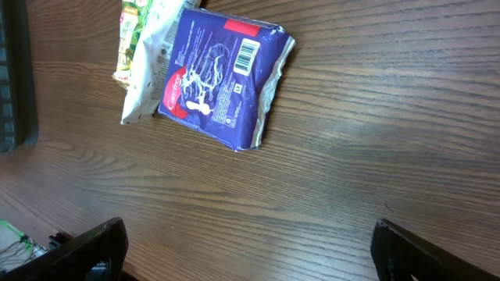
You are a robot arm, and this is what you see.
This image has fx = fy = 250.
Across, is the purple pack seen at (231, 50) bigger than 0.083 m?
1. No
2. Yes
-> 2
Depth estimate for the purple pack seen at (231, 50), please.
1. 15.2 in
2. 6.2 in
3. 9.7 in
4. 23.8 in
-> 3
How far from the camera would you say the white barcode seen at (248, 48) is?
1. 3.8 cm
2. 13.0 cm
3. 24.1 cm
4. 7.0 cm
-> 3
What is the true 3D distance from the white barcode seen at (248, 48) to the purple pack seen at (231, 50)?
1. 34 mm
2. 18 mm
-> 2
